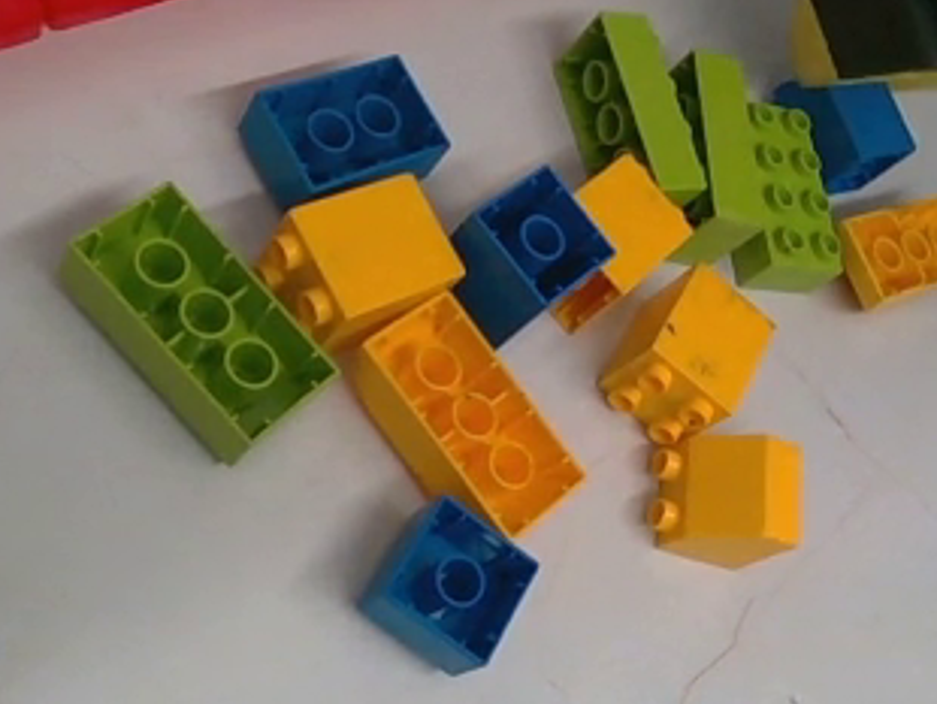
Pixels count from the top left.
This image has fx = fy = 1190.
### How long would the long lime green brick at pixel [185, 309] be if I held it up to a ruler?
Roughly 63 mm at its longest.

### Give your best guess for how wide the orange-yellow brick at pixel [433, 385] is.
36 mm, roughly.

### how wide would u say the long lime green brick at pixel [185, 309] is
Looks like 37 mm.

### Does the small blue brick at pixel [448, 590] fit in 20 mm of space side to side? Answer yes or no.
No

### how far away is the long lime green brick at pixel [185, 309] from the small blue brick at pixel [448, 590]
Somewhere around 96 mm.

